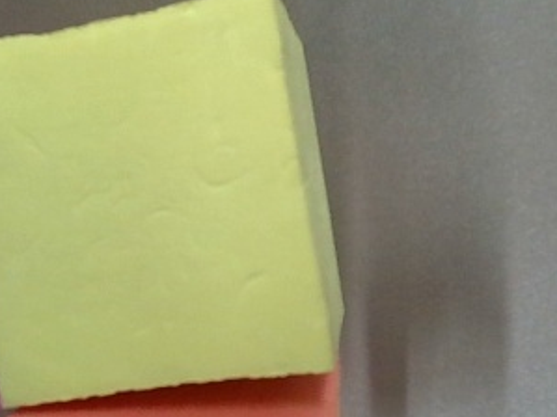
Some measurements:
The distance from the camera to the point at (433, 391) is 6.9 inches.
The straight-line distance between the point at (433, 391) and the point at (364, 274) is 1.3 inches.
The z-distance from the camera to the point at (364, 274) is 6.9 inches.
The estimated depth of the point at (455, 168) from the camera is 6.7 inches.
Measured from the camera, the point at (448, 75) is 6.7 inches away.
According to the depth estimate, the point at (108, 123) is 4.6 inches from the camera.
